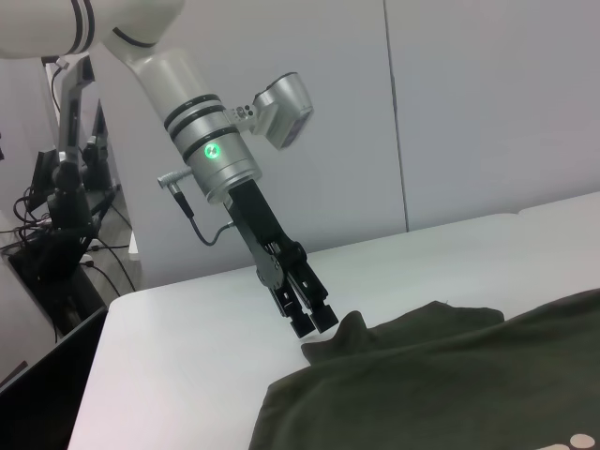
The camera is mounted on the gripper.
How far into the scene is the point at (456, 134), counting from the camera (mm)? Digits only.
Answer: 854
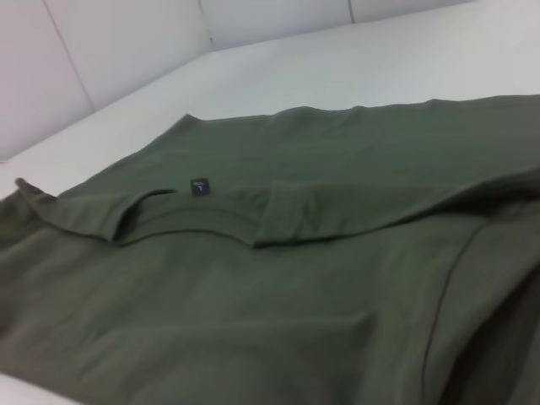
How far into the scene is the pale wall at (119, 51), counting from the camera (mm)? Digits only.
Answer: 1054
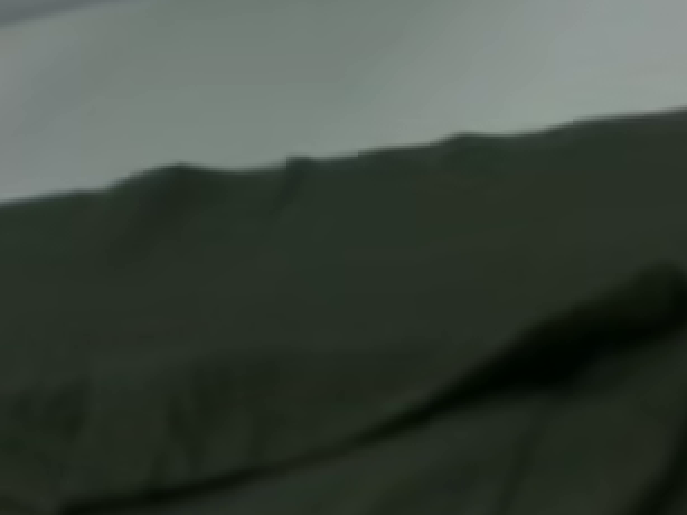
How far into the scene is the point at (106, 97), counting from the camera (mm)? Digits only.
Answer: 898
